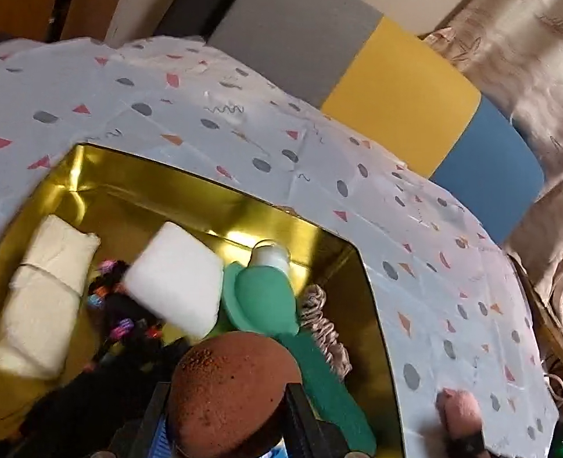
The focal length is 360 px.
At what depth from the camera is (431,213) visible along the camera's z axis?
81.7cm

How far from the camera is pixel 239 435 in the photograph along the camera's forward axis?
0.092m

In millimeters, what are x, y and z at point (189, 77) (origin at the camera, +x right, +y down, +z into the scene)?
(-149, -273, 576)

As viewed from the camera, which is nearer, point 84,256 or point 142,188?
point 84,256

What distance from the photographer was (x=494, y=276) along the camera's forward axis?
0.703 metres

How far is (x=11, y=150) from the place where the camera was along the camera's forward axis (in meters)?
0.268

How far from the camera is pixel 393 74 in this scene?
0.932 metres

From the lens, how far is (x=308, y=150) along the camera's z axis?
0.623 m

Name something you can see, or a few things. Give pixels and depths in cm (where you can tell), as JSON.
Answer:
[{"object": "green bottle", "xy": [260, 291], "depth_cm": 25.5}, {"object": "pink scrunchie", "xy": [326, 327], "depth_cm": 29.0}, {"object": "gold-lined box", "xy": [382, 332]}, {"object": "round brown sponge", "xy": [233, 396], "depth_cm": 9.8}, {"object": "cream folded cloth", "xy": [44, 297], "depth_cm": 17.3}, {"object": "white foam block", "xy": [175, 276], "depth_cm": 19.7}]

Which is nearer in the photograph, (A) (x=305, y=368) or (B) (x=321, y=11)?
(A) (x=305, y=368)

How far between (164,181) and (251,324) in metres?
0.144

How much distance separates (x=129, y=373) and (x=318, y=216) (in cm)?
33.9

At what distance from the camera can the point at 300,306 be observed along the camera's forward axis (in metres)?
0.286

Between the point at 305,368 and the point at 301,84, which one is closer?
the point at 305,368

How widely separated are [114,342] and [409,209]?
71.2cm

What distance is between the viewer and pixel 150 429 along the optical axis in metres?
0.076

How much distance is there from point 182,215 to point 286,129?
14.46 inches

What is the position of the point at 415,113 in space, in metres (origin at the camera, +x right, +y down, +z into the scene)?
(0.397, -0.350, 0.962)
